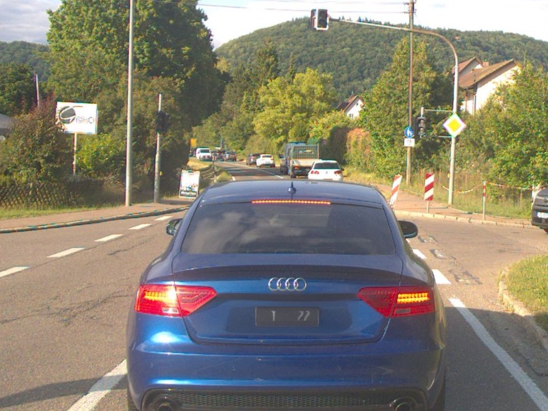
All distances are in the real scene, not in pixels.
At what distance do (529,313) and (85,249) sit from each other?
1029cm

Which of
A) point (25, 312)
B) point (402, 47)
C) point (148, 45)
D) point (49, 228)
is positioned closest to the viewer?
point (25, 312)

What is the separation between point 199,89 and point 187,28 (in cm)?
462

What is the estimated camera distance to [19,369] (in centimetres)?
706

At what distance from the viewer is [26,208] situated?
92.8 ft

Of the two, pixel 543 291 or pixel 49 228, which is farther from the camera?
pixel 49 228

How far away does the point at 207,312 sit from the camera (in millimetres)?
4876

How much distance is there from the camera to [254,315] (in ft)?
15.3

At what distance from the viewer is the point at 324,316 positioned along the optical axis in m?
4.71

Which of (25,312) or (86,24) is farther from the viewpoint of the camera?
(86,24)

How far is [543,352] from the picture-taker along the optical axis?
7473 mm

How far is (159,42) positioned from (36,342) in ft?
208

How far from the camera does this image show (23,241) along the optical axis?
19.1m

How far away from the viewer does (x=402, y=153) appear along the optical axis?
55.7m

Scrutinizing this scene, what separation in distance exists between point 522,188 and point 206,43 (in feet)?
157

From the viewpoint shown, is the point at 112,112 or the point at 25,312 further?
the point at 112,112

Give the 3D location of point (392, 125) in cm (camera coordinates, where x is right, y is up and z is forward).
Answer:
(693, 448, 5266)

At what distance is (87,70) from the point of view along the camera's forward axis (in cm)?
5520

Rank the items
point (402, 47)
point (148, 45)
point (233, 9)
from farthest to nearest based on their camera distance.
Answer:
point (148, 45), point (402, 47), point (233, 9)

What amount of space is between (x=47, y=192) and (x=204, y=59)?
43533mm

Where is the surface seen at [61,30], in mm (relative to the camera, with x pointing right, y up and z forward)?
(-16624, 13211, 73230)

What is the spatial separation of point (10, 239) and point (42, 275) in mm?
7020

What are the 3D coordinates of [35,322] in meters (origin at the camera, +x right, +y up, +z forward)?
(-2.32, -1.08, 9.29)
